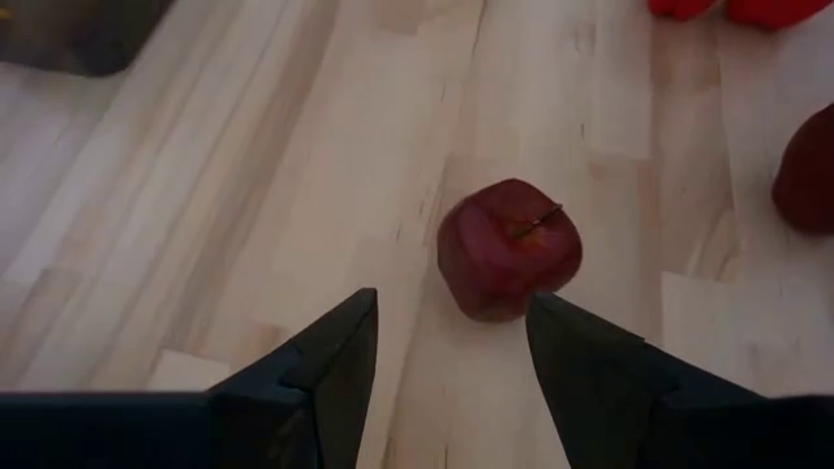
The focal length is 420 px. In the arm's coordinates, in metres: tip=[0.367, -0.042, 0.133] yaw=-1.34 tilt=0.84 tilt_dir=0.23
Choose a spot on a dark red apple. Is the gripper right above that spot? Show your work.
Dark red apple: at (508, 235)
Going straight down, the gripper lands at: (439, 390)
Offset right in the picture ≈ 0.029 m
Offset up in the picture ≈ 0.053 m
Picture right, in the arm's axes = (cos(yaw), sin(yaw)) = (cos(-1.34), sin(-1.34)) = (0.229, -0.973)
Picture up, in the arm's axes = (-sin(yaw), cos(yaw)) = (0.973, 0.229)
Move = offset right × picture right + offset up × picture up = 0.029 × (0.229, -0.973) + 0.053 × (0.973, 0.229) = (0.058, -0.016) m
New position = tip + move = (0.367, -0.042) + (0.058, -0.016) = (0.425, -0.058) m
Distance to move = √(0.058² + (-0.016)²) = 0.060 m
Lined up (within 0.02 m)? 0.060 ≥ 0.02, so no
